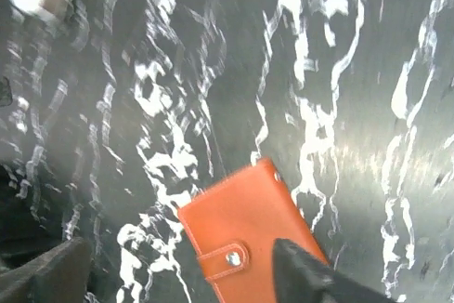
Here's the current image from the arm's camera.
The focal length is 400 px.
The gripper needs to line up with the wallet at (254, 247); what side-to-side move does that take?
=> 4.7 centimeters to the right
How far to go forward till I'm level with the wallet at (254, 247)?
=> about 7.0 centimeters
